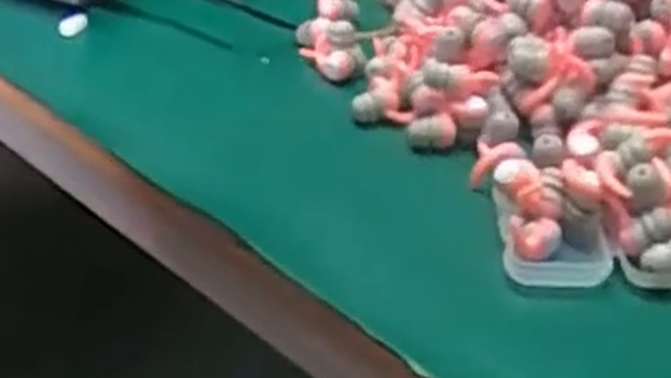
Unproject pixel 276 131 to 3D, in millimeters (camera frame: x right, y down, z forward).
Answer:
(-25, -24, 451)

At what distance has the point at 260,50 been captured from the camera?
510 mm

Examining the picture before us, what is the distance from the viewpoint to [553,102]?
431 millimetres

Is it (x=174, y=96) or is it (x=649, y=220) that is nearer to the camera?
(x=649, y=220)

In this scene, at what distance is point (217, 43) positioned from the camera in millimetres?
520

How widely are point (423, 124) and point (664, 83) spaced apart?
3.75 inches

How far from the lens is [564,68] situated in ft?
1.410

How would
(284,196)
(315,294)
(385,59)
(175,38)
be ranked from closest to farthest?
(315,294)
(284,196)
(385,59)
(175,38)

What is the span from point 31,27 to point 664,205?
32.2 cm

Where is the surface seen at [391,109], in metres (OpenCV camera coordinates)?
(0.023, -0.034, 0.450)

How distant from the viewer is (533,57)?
0.438m

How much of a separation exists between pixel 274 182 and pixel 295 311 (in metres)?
0.063

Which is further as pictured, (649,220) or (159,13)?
(159,13)

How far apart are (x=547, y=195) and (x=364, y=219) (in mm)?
67

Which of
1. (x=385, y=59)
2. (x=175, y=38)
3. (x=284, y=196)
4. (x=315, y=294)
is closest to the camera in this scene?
(x=315, y=294)

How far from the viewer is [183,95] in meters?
0.482

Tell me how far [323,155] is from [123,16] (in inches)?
6.55

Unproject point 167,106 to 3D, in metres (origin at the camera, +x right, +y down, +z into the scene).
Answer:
(-0.075, -0.037, 0.472)

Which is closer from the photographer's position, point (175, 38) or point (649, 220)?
point (649, 220)

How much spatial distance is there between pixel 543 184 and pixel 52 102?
0.221m

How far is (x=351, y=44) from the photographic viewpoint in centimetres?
49.0

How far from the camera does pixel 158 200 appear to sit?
429 millimetres

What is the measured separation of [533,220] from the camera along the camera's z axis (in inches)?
14.85
